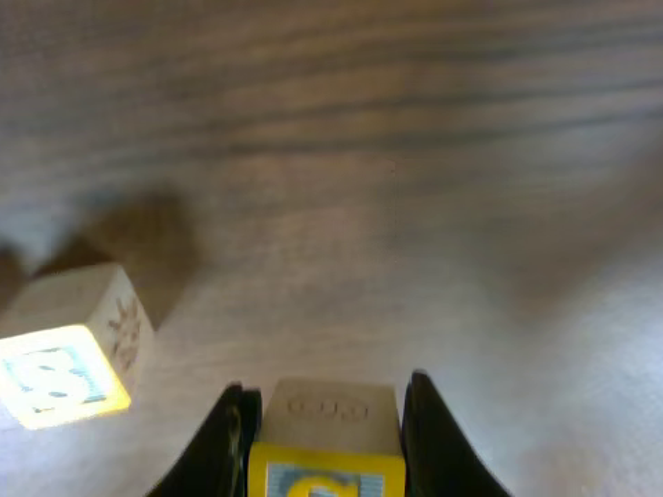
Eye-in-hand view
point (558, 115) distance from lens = 127 mm
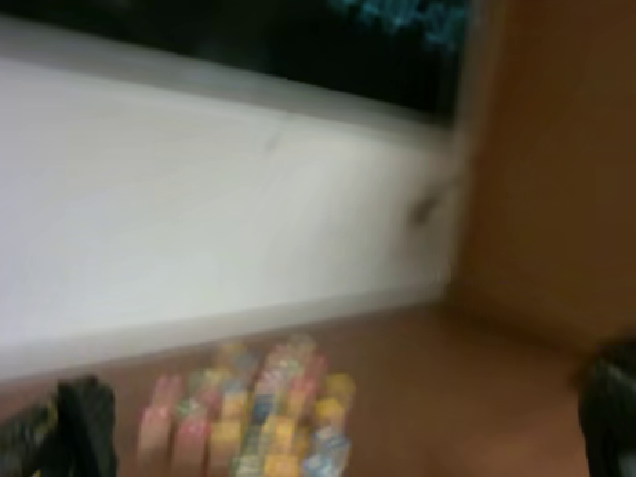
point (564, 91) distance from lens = 923 mm
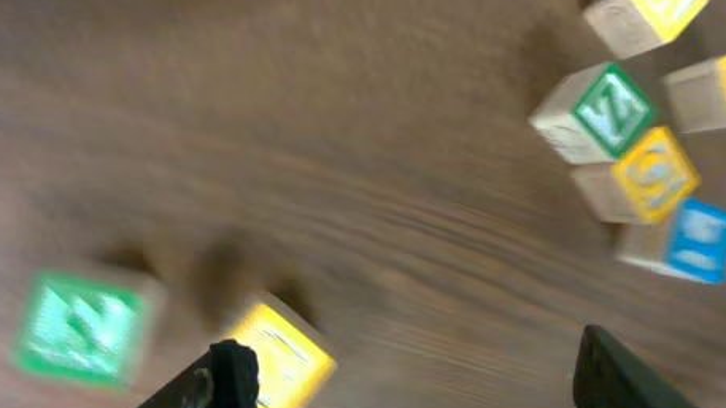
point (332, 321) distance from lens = 213 mm
